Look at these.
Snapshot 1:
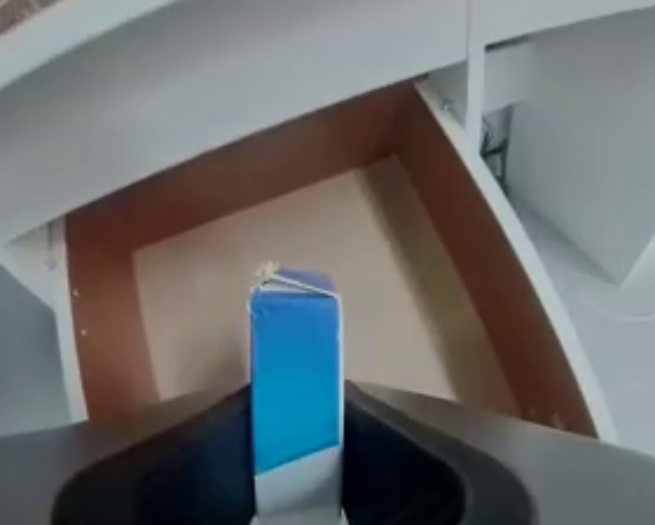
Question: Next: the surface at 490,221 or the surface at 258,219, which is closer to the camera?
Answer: the surface at 490,221

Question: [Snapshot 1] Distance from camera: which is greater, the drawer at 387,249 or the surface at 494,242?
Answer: the drawer at 387,249

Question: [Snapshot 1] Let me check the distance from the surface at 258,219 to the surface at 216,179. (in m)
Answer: approx. 0.053 m

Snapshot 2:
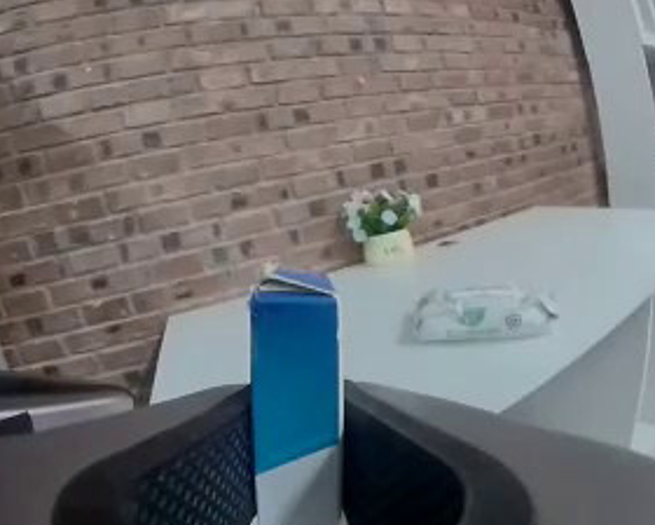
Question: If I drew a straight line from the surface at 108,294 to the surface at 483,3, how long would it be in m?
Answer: approx. 1.440 m

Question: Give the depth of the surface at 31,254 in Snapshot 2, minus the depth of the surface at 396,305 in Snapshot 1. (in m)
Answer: 0.371 m

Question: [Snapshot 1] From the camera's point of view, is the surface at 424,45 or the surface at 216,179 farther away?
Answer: the surface at 216,179

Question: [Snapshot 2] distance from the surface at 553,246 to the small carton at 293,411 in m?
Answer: approx. 0.805 m

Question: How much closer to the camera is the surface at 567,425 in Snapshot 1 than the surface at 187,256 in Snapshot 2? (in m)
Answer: 0.586 m

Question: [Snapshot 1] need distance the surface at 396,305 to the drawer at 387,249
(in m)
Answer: approx. 0.043 m

